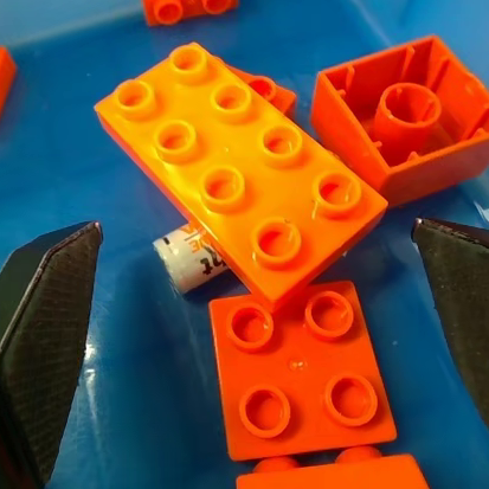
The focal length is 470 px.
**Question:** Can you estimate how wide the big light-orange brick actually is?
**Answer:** 33 mm

